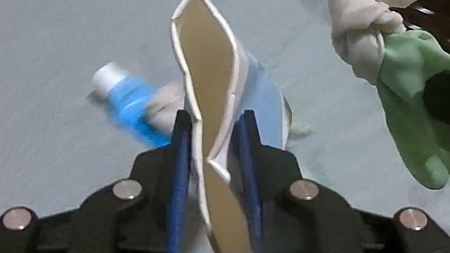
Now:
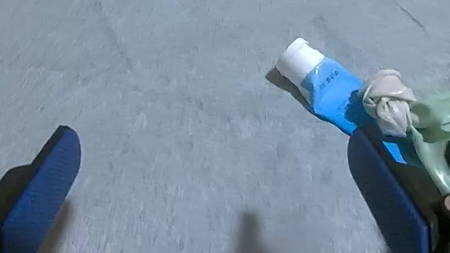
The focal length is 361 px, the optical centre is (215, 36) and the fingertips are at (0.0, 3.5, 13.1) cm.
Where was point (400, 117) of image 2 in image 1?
[167, 122]
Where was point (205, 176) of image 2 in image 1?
[14, 178]
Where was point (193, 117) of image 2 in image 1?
[22, 135]
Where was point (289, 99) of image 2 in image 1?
[98, 114]
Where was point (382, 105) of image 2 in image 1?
[154, 113]
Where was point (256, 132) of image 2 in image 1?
[67, 139]
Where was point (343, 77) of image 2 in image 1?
[141, 92]
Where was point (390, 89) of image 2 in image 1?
[161, 99]
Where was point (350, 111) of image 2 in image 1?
[142, 119]
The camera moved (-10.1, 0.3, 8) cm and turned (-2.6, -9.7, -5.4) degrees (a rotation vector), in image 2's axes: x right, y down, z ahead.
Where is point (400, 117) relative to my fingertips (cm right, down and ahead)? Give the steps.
In image 1: (167, 122)
Lens distortion: too large to triangulate
Estimated depth ≈ 18.8 cm
Right of the camera ≈ 10.8 cm
Down from the camera ≈ 4.7 cm
Offset = (right, down, depth) - fingertips = (10.8, 4.7, 18.8) - (0.0, 3.5, 13.1) = (10.8, 1.2, 5.7) cm
Between the fingers? no
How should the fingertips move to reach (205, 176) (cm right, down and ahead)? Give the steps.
In image 1: (14, 178)
Lens distortion: too large to triangulate
Estimated depth ≈ 18.4 cm
Right of the camera ≈ -0.6 cm
Down from the camera ≈ 7.5 cm
Offset = (right, down, depth) - fingertips = (-0.6, 7.5, 18.4) - (0.0, 3.5, 13.1) = (-0.6, 4.0, 5.3) cm
Between the fingers? no
